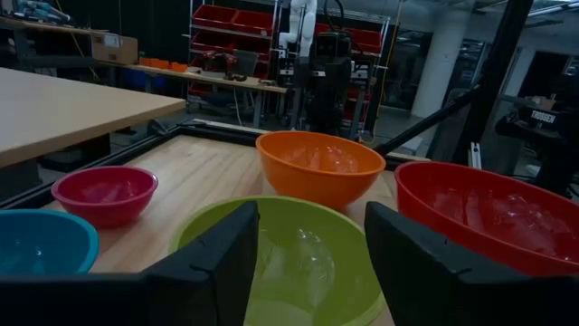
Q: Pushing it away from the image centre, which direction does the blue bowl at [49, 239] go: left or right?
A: Left.
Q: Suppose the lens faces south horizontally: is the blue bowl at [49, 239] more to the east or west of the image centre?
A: East.
